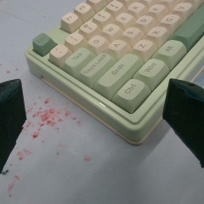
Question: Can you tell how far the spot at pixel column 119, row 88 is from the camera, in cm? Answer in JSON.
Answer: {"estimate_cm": 13.5}

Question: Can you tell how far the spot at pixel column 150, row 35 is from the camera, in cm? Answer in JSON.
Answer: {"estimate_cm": 15.4}

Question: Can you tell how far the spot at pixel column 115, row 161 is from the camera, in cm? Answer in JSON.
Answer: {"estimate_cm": 13.0}

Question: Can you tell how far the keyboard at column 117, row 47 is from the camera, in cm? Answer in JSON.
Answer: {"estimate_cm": 15.4}

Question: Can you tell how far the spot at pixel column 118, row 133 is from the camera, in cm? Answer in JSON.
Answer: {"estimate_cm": 13.7}

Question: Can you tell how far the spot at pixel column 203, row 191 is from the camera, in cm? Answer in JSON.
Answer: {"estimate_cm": 11.1}

